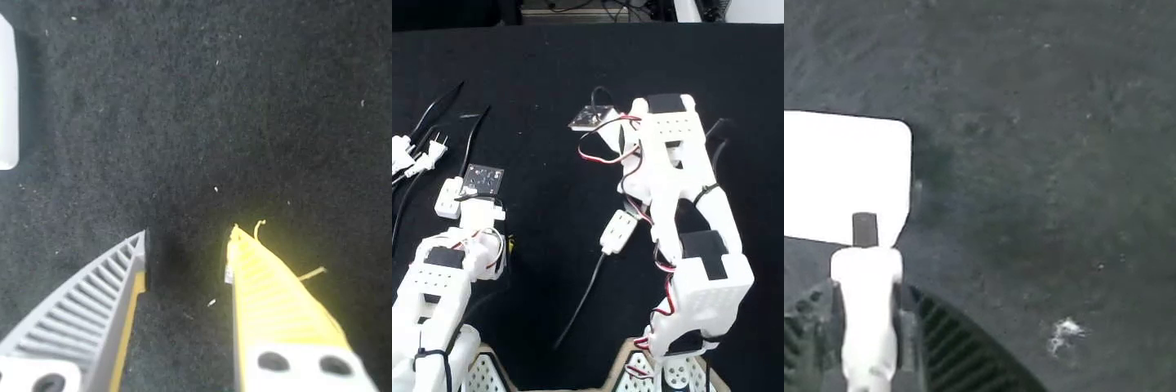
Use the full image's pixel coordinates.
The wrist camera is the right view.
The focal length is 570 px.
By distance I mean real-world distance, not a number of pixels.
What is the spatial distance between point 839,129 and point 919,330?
0.060 meters

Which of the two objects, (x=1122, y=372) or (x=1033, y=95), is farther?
(x=1122, y=372)

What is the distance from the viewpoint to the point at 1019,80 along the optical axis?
149 millimetres

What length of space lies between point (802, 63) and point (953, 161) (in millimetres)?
48

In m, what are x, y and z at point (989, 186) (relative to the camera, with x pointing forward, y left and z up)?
(0.164, -0.002, 0.002)

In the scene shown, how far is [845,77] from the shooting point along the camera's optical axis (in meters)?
0.150

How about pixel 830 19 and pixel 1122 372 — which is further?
pixel 1122 372

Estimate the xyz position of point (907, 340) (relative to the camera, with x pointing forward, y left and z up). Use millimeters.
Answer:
(126, 16, -32)

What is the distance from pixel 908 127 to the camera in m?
0.156

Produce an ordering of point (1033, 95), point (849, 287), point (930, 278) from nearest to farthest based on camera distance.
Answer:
point (849, 287)
point (1033, 95)
point (930, 278)

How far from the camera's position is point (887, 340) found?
0.127 m

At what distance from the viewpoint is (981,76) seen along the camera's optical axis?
0.149 metres

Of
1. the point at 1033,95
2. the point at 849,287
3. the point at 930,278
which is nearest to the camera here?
the point at 849,287

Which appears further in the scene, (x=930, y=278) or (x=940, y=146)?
(x=930, y=278)

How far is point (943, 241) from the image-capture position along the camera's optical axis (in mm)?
173

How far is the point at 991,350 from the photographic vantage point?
10.8 centimetres

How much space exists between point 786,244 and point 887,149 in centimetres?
5.6

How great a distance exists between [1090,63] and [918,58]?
0.042 meters

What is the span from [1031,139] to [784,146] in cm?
6.5

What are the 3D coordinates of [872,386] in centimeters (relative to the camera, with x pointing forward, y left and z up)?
(12.0, 2.3, -4.1)

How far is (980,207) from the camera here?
0.547 feet

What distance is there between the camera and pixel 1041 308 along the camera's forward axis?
0.602 ft

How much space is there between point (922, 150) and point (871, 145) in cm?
1.9
